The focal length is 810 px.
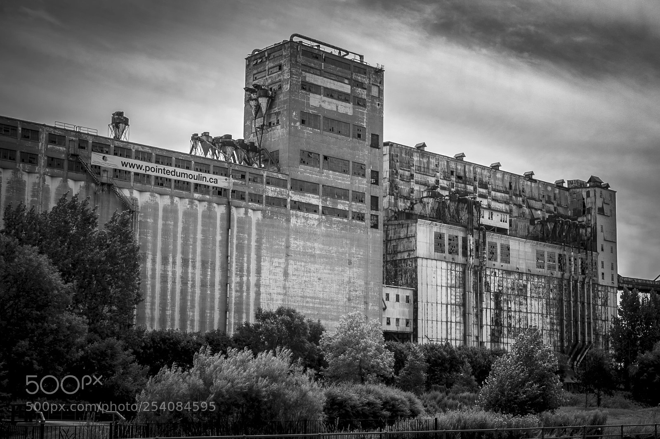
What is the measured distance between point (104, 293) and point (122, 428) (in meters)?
33.4

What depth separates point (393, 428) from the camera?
160 ft

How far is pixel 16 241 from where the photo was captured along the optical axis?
2347 inches

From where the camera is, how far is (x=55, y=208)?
7738 centimetres

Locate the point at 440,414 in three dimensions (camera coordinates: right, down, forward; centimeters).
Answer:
(801, 1409, 5856)

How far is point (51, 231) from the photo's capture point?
7325 centimetres

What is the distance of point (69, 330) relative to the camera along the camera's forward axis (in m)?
58.2

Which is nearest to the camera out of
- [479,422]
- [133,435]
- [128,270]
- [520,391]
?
[133,435]

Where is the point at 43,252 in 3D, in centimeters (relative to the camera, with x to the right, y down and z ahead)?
(-2519, 294, 7119)

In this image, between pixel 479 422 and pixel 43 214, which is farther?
pixel 43 214

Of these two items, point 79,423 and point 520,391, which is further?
point 520,391

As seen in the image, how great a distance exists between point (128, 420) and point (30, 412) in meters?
6.68

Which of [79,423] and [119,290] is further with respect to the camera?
[119,290]

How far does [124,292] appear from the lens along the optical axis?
76.5 metres

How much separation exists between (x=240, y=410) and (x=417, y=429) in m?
10.7

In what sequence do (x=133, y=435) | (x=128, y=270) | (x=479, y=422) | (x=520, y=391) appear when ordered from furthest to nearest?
(x=128, y=270), (x=520, y=391), (x=479, y=422), (x=133, y=435)

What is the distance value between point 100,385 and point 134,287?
16174mm

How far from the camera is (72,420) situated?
173 ft

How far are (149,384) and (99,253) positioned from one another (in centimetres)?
3008

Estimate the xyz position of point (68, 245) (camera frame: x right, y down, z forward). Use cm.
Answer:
(-2387, 237, 7381)

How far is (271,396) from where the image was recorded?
4791cm

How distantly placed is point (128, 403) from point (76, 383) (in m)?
4.38

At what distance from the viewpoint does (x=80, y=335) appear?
196ft
